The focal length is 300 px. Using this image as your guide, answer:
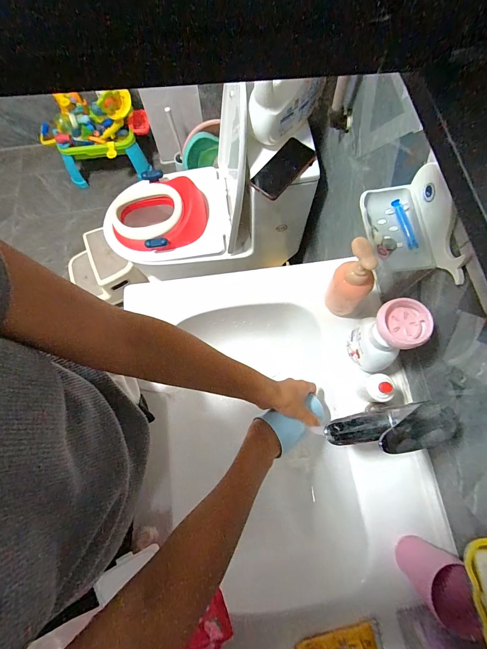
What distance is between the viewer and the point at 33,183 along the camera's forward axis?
5.017 ft

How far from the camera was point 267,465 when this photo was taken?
43.0 centimetres

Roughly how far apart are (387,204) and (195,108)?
1115 millimetres

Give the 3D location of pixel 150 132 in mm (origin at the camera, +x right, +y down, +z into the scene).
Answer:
(-416, -857, 1298)

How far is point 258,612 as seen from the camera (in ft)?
1.399

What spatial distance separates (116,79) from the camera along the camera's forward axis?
198 mm

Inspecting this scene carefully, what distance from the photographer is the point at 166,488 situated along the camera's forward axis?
474 mm

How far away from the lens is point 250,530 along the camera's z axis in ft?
1.685

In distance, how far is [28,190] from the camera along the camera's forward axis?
1.544 m

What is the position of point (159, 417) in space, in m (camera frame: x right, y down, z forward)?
(-0.142, 0.157, 0.502)

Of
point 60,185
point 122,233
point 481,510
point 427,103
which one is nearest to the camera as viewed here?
point 427,103

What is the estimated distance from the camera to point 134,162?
1.410m

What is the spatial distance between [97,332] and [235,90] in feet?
2.467

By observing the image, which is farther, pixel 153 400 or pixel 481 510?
pixel 153 400

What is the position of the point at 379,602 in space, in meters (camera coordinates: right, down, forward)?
(0.189, 0.386, 0.423)

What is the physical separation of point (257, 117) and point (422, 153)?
1.179 feet

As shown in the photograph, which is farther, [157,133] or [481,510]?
[157,133]

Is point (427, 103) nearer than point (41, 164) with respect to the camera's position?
Yes

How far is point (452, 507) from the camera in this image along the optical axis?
0.425 metres

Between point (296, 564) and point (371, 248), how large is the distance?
1.593 ft

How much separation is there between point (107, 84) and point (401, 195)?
0.381m

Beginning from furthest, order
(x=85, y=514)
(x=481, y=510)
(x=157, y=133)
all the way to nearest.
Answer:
1. (x=157, y=133)
2. (x=481, y=510)
3. (x=85, y=514)

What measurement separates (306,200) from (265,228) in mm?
139
